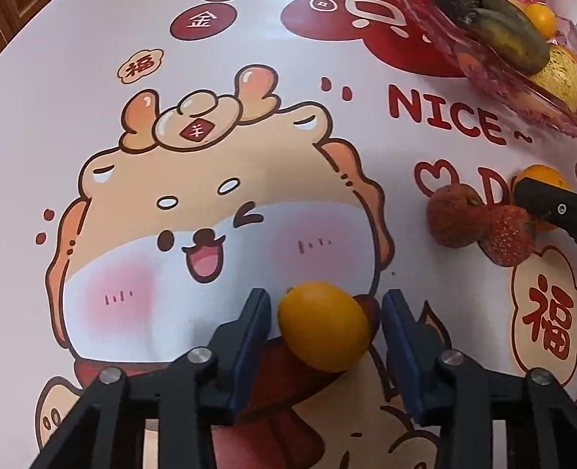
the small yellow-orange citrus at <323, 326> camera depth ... 10.4 centimeters
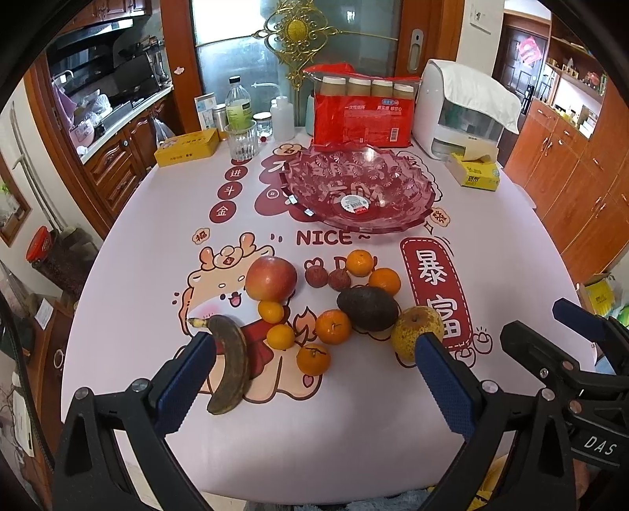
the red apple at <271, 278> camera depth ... 29.5 centimeters
